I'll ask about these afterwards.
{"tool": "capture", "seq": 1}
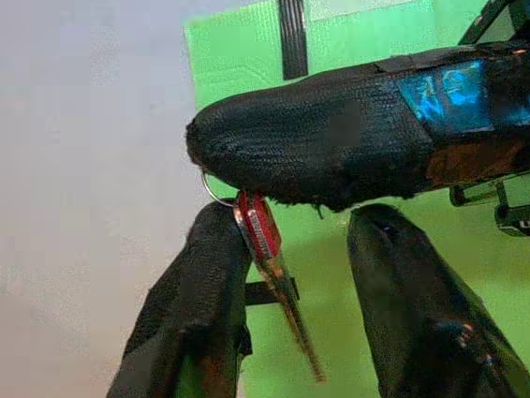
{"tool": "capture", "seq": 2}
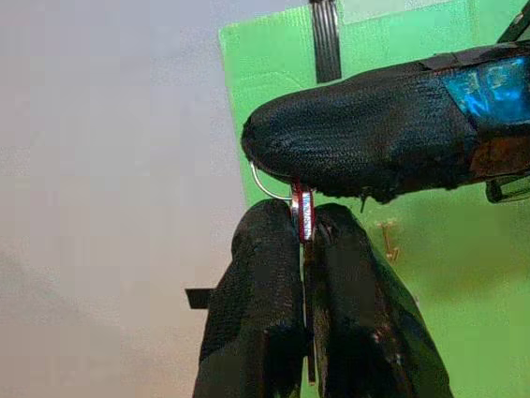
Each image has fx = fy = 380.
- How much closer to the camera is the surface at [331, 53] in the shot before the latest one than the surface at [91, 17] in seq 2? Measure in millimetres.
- 52 millimetres
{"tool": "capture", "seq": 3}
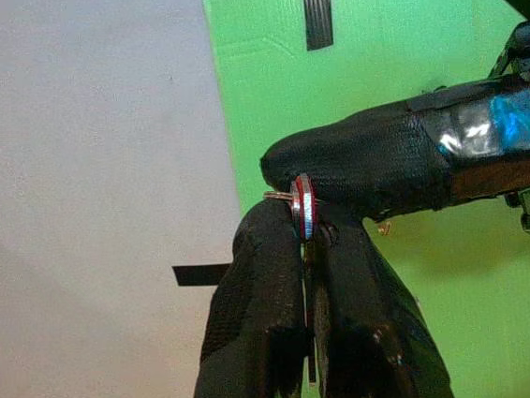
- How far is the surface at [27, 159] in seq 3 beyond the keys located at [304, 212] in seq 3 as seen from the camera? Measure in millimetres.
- 234 millimetres
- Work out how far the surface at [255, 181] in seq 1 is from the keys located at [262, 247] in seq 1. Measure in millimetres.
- 19 millimetres
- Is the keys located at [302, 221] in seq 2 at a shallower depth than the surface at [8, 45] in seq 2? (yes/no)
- yes
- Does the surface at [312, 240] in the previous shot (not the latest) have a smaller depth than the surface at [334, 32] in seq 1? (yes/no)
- yes
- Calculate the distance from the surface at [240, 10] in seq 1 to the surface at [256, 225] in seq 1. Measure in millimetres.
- 225 millimetres
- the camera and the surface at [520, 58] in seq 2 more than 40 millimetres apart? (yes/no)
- yes
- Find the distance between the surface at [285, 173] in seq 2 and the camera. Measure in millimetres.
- 82 millimetres
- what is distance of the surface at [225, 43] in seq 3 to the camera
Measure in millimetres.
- 268 millimetres
